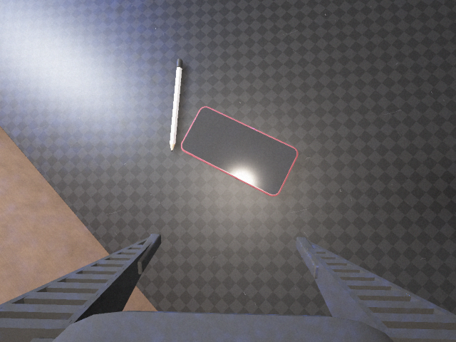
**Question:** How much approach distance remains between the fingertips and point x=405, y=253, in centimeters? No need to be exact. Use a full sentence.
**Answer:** Looking down the gripper's axis, the fingertips are behind point x=405, y=253 by 8 centimeters.

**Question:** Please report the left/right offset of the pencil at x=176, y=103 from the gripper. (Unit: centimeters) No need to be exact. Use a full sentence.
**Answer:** Taken left-right from the claw, the pencil at x=176, y=103 is located 7 centimeters left.

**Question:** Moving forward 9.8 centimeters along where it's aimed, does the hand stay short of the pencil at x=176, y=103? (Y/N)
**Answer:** Y

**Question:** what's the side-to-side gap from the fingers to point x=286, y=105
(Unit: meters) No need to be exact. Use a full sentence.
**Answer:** Measured sideways from the fingers, the position of point x=286, y=105 is 0.08 meters right.

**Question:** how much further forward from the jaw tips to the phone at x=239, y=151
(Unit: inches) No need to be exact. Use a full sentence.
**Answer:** For the fingertips to be even with the phone at x=239, y=151, the arm must advance 5 inches.

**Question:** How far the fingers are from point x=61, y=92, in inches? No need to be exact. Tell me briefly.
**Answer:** The separation between the fingertips and point x=61, y=92 measures 13 inches.

